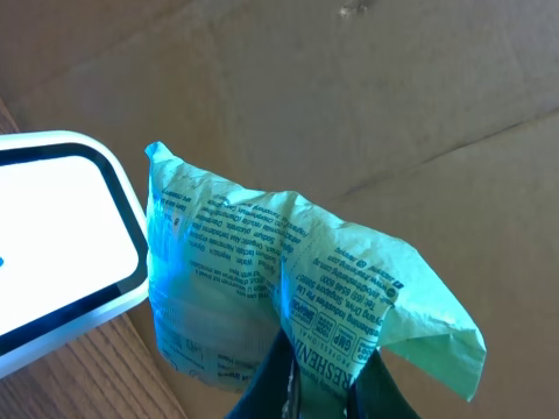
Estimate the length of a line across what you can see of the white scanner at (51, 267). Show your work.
True size ≈ 9.5 cm
Edge pixels: (51, 132), (51, 352)
Apparent size = 352 - 132 = 220 px
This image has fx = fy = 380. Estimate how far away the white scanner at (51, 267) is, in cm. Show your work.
Distance = focal length · true size / apparent size = 380 · 9.5 / 220 = 16.4 cm
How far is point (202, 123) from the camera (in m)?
0.247
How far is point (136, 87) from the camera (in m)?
0.248
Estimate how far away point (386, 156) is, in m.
0.234
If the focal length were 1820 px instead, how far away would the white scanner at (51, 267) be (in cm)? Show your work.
Distance = focal length · true size / apparent size = 1820 · 9.5 / 220 = 78.6 cm
